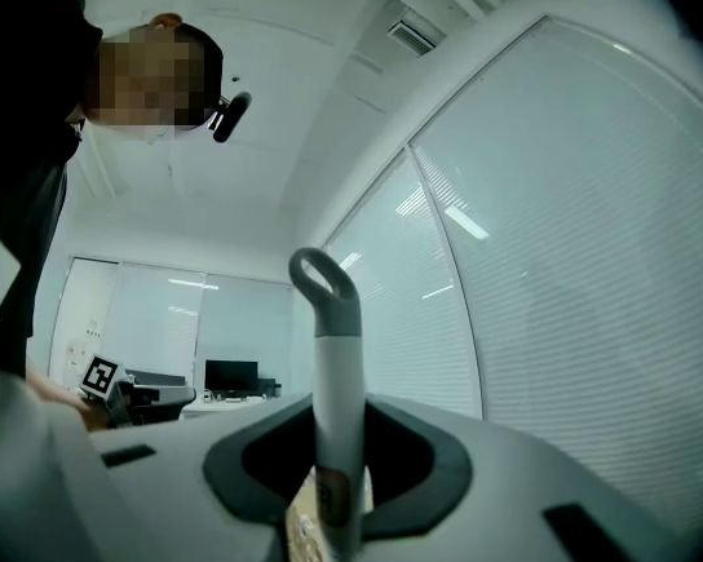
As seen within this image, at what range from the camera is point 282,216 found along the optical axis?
3.146m

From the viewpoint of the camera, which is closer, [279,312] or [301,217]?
[279,312]

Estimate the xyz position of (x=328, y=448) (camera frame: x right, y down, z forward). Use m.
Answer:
(-0.010, 0.074, 0.069)

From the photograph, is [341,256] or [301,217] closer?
[341,256]

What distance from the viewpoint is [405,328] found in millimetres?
914

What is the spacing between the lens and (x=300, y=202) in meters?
2.909

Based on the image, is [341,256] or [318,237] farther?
[318,237]

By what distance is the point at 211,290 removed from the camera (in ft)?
7.163

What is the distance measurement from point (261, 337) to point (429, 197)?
2353 mm

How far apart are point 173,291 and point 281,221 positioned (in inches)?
75.48

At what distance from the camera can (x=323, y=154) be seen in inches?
88.74

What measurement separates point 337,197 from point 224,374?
2.253 m

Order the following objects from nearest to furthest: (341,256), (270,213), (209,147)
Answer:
(341,256) → (209,147) → (270,213)

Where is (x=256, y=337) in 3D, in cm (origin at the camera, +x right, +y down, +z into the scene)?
(-120.3, 70.4, 225.3)

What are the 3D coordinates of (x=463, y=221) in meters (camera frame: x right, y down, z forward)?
(0.454, -0.249, 0.729)

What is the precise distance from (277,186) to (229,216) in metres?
0.886

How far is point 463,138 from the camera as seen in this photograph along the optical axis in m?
0.742

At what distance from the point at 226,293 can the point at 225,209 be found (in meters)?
1.400

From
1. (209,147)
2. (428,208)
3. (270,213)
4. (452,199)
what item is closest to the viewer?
(452,199)

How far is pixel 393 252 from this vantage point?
1077 millimetres

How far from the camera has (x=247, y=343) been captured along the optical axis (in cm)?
217.4

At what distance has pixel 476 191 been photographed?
2.246 ft

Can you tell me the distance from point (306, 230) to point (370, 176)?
137.4cm
